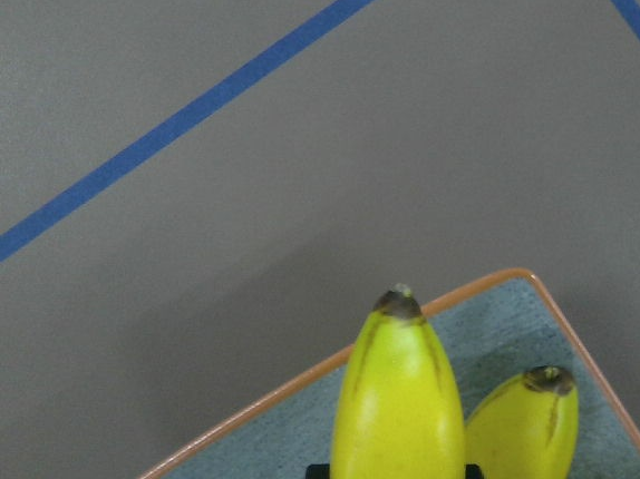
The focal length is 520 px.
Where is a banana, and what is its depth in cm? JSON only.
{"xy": [399, 417], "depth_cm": 12.4}
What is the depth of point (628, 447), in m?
0.189
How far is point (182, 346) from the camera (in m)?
0.246
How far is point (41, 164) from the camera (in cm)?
24.5
